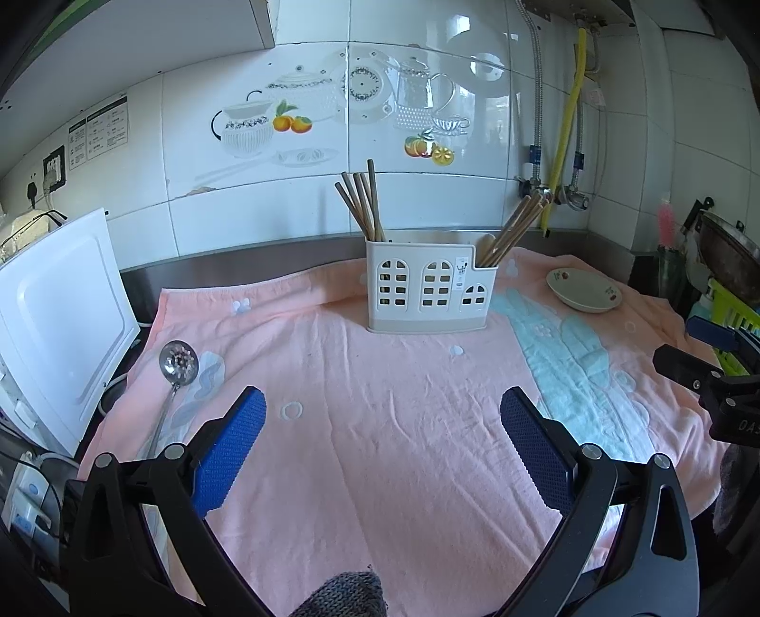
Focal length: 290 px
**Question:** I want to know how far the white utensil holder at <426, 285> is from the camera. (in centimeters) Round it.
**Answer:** 41 centimeters

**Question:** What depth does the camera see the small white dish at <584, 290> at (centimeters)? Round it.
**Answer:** 55 centimeters

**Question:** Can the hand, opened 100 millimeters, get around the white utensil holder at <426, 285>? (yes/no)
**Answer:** No

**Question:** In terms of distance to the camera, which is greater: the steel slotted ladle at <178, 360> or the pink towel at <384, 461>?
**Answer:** The steel slotted ladle

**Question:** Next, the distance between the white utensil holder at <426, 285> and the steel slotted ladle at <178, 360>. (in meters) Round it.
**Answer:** 0.37 meters

